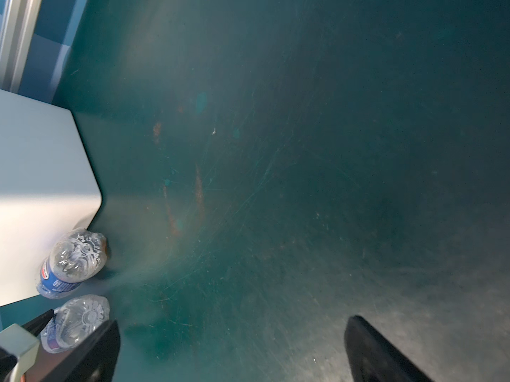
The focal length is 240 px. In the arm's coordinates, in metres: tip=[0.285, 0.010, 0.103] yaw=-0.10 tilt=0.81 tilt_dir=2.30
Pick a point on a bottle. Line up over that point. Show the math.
Bottle: at (82, 314)
Where the gripper would land: (302, 277)
Error right in the image ≈ -0.261 m
Error up in the image ≈ -0.075 m
Image right, in the arm's axes = (cos(yaw), sin(yaw)) = (cos(-0.10), sin(-0.10)) = (0.995, -0.100)
Image up, in the arm's axes = (-sin(yaw), cos(yaw)) = (0.100, 0.995)
Move = error right × image right + error up × image up = -0.261 × (0.995, -0.100) + (-0.075) × (0.100, 0.995) = (-0.267, -0.049) m
New position = tip + move = (0.285, 0.010) + (-0.267, -0.049) = (0.018, -0.039) m
Length of the move = √((-0.267)² + (-0.049)²) = 0.271 m
Already lined up (within 0.02 m)? 0.271 ≥ 0.02, so no
